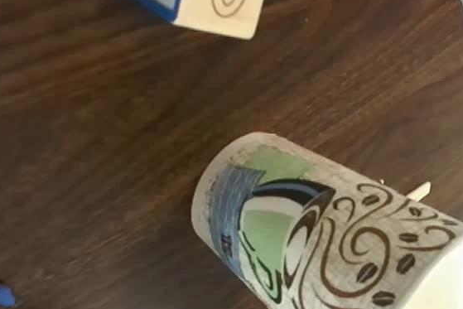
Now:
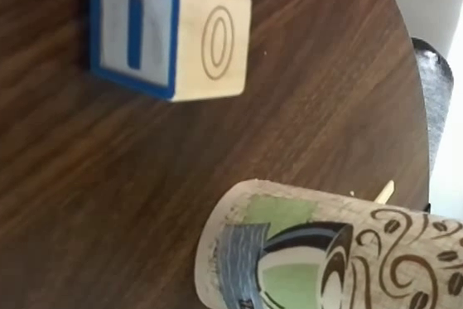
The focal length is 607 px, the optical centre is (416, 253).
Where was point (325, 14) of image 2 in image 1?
[380, 1]
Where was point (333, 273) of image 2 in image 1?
[302, 228]
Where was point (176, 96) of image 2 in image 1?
[177, 20]
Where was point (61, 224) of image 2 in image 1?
[66, 113]
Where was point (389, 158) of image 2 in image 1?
[433, 160]
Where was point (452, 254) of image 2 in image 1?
[413, 237]
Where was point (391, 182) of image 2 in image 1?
[428, 183]
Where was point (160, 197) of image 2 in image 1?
[170, 120]
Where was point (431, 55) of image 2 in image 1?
out of view
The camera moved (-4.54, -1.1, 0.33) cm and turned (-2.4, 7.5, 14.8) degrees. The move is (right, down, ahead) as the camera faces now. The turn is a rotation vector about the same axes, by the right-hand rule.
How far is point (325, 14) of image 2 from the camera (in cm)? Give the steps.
In image 1: (380, 1)
Lens distortion: small
Without the rotation = (380, 1) rotated by (2.4, -7.5, -14.8) degrees = (229, -7)
Shift in x = 229 - 325 = -96 px
Pixels from centre = 229 - 416 = -187 px
Depth = (focal length * move right - pixels from centre * move ahead) / shift = (607 * (-4.54) - (-187) * 0.33) / (-96) = (-2755.78 - (-61.71)) / (-96) = -2694.07 / (-96) = 28.1 cm
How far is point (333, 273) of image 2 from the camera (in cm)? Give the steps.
In image 1: (302, 228)
Lens distortion: small
Without the rotation = (302, 228) rotated by (2.4, -7.5, -14.8) degrees = (212, 243)
Shift in x = 212 - 333 = -121 px
Pixels from centre = 212 - 416 = -204 px
Depth = (focal length * move right - pixels from centre * move ahead) / shift = (607 * (-4.54) - (-204) * 0.33) / (-121) = (-2755.78 - (-67.32)) / (-121) = -2688.46 / (-121) = 22.2 cm
